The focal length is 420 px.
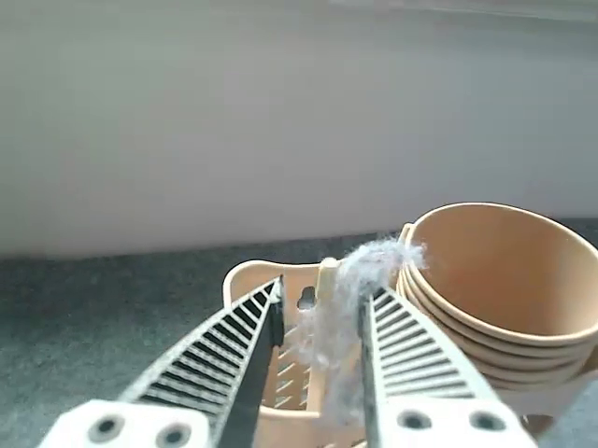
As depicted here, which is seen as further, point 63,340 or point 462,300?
point 63,340

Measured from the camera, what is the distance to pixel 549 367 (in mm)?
152

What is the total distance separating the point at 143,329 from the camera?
36.6 cm

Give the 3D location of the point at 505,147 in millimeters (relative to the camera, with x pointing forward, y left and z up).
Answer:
(464, -226, 85)

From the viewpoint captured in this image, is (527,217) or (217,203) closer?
(527,217)

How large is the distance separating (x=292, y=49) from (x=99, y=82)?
0.524 feet

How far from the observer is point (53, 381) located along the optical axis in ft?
1.04

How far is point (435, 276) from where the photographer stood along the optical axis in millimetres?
205

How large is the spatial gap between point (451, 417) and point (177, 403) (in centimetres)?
5.1

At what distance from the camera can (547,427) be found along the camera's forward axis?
0.611 feet

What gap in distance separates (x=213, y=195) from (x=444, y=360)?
1.164 ft

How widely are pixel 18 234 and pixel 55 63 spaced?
0.556 feet

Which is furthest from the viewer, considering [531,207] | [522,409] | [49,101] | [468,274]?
[531,207]

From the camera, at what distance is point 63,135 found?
0.36 m

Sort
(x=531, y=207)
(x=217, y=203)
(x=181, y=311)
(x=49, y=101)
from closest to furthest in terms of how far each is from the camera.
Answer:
1. (x=49, y=101)
2. (x=181, y=311)
3. (x=217, y=203)
4. (x=531, y=207)

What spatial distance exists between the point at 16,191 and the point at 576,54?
542 millimetres

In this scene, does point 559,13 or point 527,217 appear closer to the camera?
point 527,217

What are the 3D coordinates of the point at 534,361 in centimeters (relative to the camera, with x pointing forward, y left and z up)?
(14.6, -8.2, -4.8)

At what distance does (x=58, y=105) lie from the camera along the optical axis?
1.125 feet

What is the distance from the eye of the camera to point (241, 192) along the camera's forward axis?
0.43 meters

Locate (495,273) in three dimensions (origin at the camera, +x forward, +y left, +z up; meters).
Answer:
(0.200, -0.093, -0.023)

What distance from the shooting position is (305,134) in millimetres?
408
